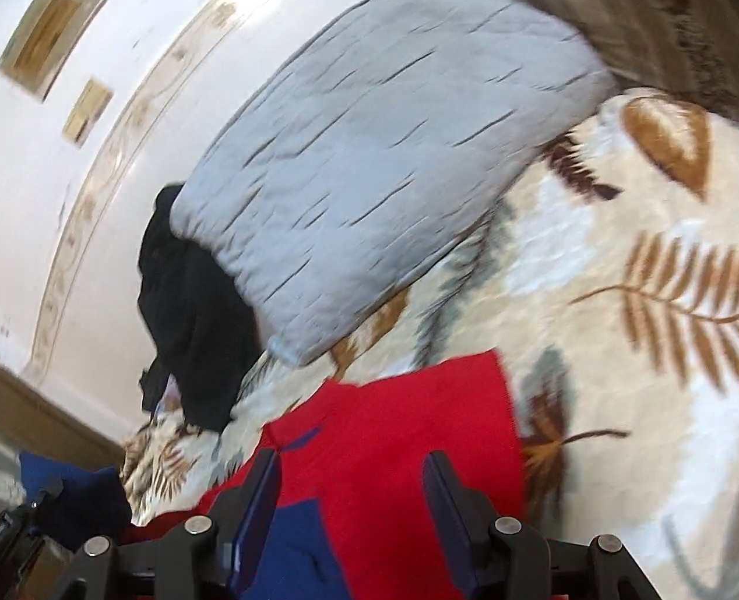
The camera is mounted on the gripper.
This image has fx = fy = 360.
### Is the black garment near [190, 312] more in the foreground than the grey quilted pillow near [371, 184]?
No.

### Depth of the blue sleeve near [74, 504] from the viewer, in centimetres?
Approx. 16.6 centimetres.

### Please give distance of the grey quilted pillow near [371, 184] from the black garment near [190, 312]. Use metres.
Approx. 0.383 metres.

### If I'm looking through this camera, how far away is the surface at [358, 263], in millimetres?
Approx. 366 millimetres.

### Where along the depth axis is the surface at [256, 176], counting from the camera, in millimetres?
Approx. 418 millimetres.

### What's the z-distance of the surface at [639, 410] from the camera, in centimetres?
Approx. 15.3 centimetres.

